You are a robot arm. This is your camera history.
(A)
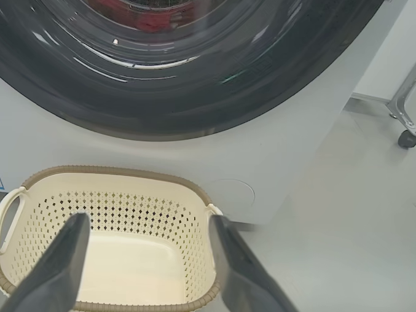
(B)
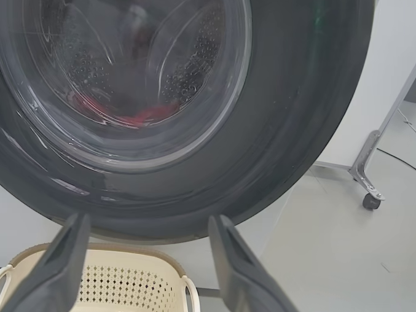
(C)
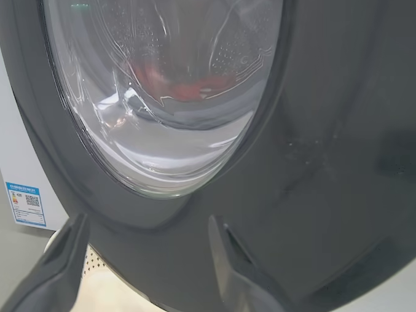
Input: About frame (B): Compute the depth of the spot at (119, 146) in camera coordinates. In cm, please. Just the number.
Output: 42.6
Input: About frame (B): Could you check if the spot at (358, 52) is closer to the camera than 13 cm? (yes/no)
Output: No
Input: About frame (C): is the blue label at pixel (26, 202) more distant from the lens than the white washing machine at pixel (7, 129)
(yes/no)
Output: Yes
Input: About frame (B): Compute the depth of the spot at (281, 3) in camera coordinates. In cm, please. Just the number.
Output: 33.1
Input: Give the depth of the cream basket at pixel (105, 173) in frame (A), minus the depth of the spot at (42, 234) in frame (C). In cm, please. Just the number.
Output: -11.8
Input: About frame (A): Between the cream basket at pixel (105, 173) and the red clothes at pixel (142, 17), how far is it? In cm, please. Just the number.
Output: 22.7
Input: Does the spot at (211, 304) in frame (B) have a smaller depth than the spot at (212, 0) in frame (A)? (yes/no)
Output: No
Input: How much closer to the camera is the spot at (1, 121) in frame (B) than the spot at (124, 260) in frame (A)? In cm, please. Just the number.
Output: 12.9
